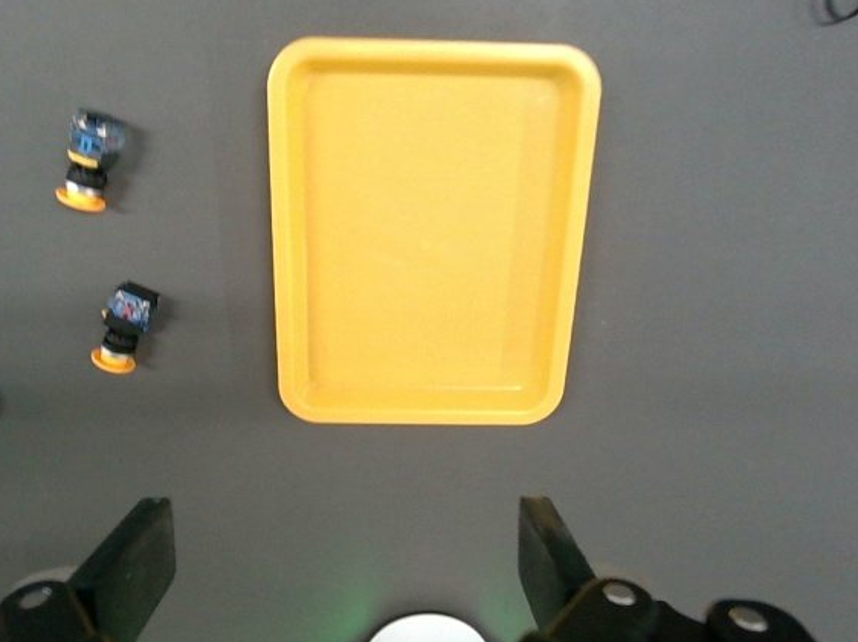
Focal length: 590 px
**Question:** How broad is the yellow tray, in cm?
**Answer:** 26.7 cm

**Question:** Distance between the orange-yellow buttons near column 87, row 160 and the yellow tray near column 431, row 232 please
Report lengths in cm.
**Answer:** 29.4 cm

